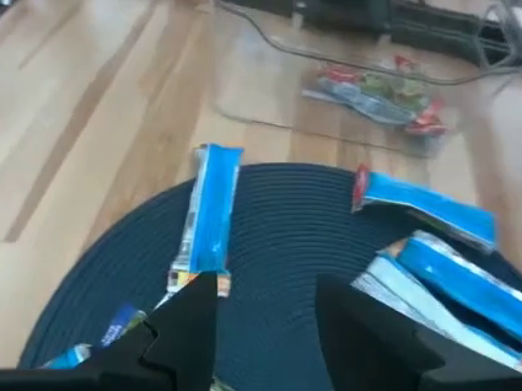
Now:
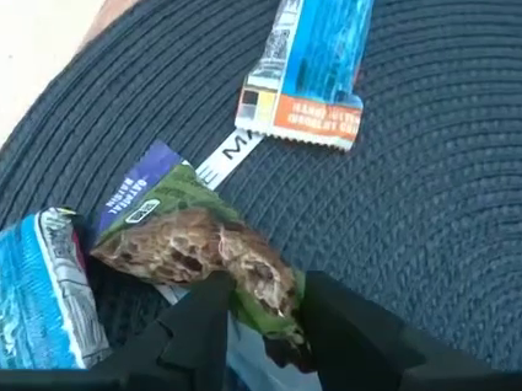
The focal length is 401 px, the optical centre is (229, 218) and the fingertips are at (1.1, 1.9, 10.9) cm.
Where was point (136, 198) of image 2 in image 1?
[116, 335]
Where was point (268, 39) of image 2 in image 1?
[180, 247]
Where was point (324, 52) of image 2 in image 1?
[208, 251]
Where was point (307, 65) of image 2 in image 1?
[200, 258]
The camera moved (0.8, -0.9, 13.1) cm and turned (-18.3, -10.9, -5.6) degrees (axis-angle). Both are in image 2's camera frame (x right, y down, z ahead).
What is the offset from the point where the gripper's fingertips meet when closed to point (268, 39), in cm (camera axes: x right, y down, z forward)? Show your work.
Match in image 1: (180, 247)
Lens distortion: small
Without the rotation = (180, 247) rotated by (18.3, 10.9, 5.6) degrees = (261, 116)
Shift in y = 116 - 39 = 77 px
Pixels from centre = 116 - 218 = -102 px
Depth = (focal length * move down - pixels from centre * move ahead) / shift = (401 * (-0.9) - (-102) * 13.1) / 77 = (-360.9 - (-1336.2)) / 77 = 975.3 / 77 = 12.7 cm
Right of the camera = (x - centre x) * depth / focal length = (268 - 229) * 12.7 / 401 = 1.2 cm
Down from the camera = (y - centre y) * depth / focal length = (39 - 218) * 12.7 / 401 = -5.7 cm
From the fingertips = (right, down, depth) - fingertips = (1.2, -5.7, 12.7) - (1.1, 1.9, 10.9) = (0.1, -7.6, 1.8) cm
Between the fingers? no
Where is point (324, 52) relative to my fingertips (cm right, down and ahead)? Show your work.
Match in image 1: (208, 251)
Lens distortion: small
Without the rotation = (208, 251) rotated by (18.3, 10.9, 5.6) degrees = (289, 122)
Shift in y = 122 - 52 = 70 px
Pixels from centre = 122 - 218 = -96 px
Depth = (focal length * move down - pixels from centre * move ahead) / shift = (401 * (-0.9) - (-96) * 13.1) / 70 = (-360.9 - (-1257.6)) / 70 = 896.7 / 70 = 12.8 cm
Right of the camera = (x - centre x) * depth / focal length = (324 - 229) * 12.8 / 401 = 3.0 cm
Down from the camera = (y - centre y) * depth / focal length = (52 - 218) * 12.8 / 401 = -5.3 cm
From the fingertips = (right, down, depth) - fingertips = (3.0, -5.3, 12.8) - (1.1, 1.9, 10.9) = (1.9, -7.2, 1.9) cm
Between the fingers? no
